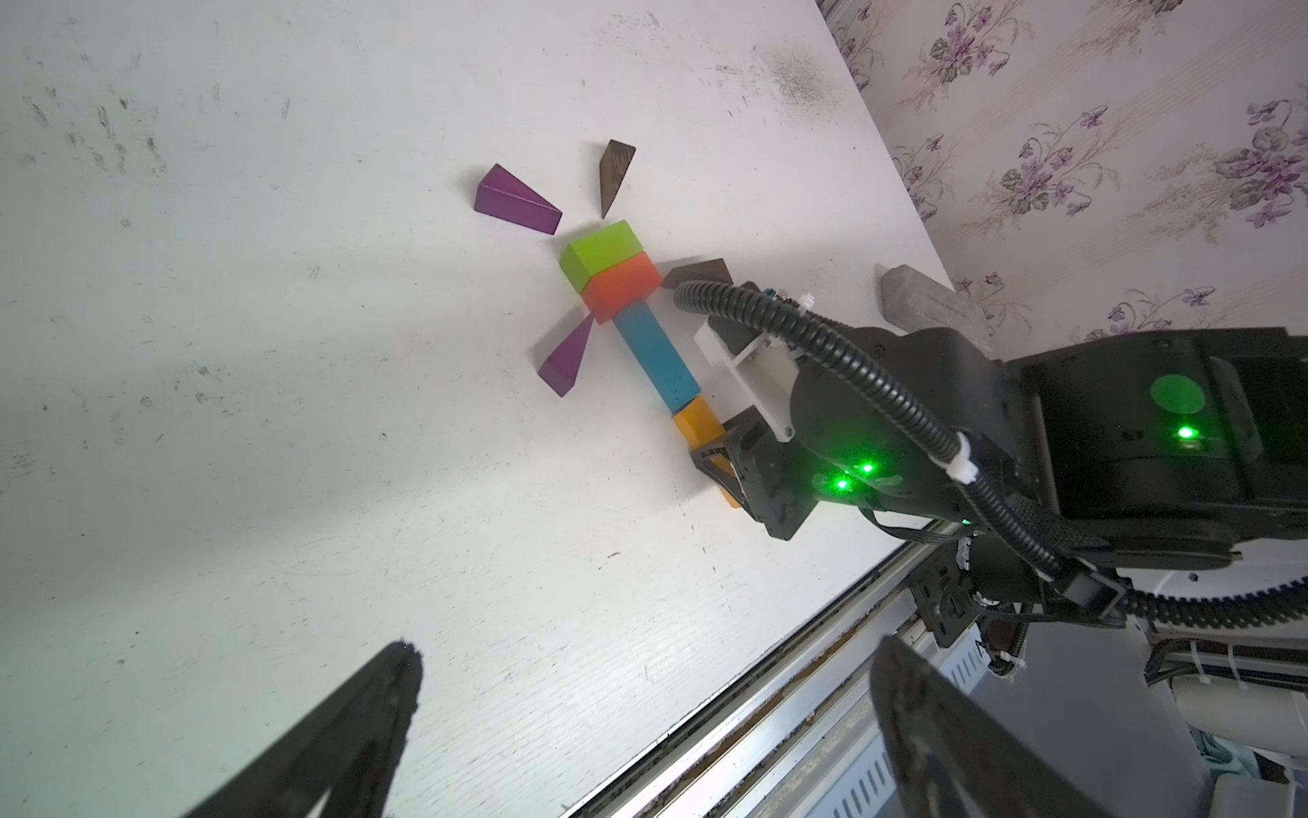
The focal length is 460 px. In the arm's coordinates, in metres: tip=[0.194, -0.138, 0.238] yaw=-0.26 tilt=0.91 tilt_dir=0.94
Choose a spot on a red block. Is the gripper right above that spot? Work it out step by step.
Red block: at (624, 285)
Going straight down, the gripper lands at: (495, 611)
Error right in the image ~ 0.070 m
Error up in the image ~ 0.226 m
Image right, in the arm's axes = (cos(yaw), sin(yaw)) = (cos(-0.26), sin(-0.26)) = (0.966, -0.257)
Image up, in the arm's axes = (-sin(yaw), cos(yaw)) = (0.257, 0.966)
Move = error right * image right + error up * image up = 0.070 * (0.966, -0.257) + 0.226 * (0.257, 0.966) = (0.126, 0.200) m
Target = tip + move = (0.194, -0.138) + (0.126, 0.200) = (0.320, 0.062) m
Length of the move = sqrt(0.126**2 + 0.200**2) = 0.236 m
Lined up (within 0.02 m)? 0.236 >= 0.02, so no
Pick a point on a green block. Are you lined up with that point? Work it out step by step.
Green block: at (606, 248)
Going straight down, the gripper lands at: (495, 611)
Error right in the image ~ 0.054 m
Error up in the image ~ 0.252 m
Image right, in the arm's axes = (cos(yaw), sin(yaw)) = (cos(-0.26), sin(-0.26)) = (0.966, -0.257)
Image up, in the arm's axes = (-sin(yaw), cos(yaw)) = (0.257, 0.966)
Move = error right * image right + error up * image up = 0.054 * (0.966, -0.257) + 0.252 * (0.257, 0.966) = (0.117, 0.230) m
Target = tip + move = (0.194, -0.138) + (0.117, 0.230) = (0.311, 0.092) m
Length of the move = sqrt(0.117**2 + 0.230**2) = 0.258 m
Lined up (within 0.02 m)? 0.258 >= 0.02, so no
